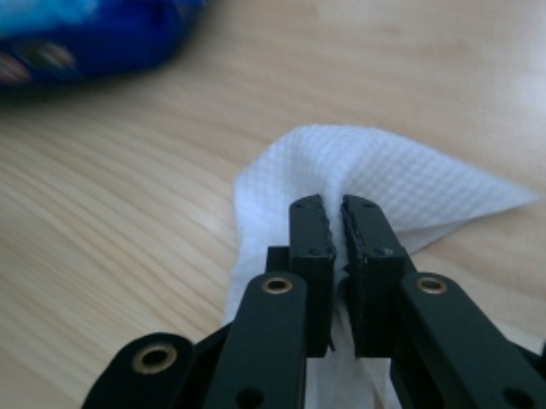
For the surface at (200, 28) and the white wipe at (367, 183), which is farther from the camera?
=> the surface at (200, 28)
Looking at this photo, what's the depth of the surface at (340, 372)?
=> 3.3 inches
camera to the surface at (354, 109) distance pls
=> 6.5 inches
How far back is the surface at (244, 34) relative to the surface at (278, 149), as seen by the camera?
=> 2.4 inches
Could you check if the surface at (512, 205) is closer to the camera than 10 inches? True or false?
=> true
